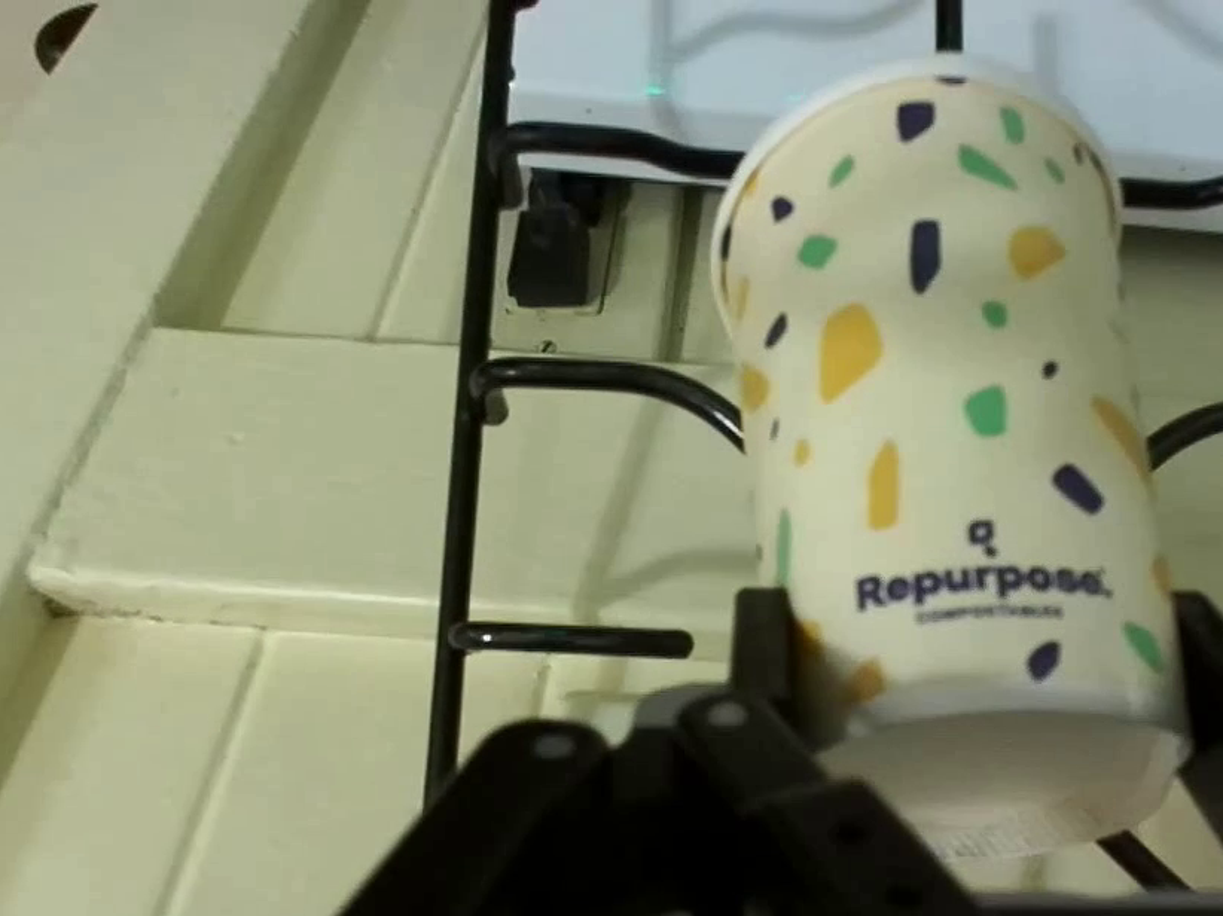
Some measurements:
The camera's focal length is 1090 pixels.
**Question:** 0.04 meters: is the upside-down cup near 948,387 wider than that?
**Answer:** yes

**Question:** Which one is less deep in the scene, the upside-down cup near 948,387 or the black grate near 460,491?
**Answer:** The upside-down cup is nearer the lens.

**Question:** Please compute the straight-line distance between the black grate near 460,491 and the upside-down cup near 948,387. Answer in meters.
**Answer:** 0.143 meters

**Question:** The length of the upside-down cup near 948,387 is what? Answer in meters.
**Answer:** Estimated 0.130 meters.

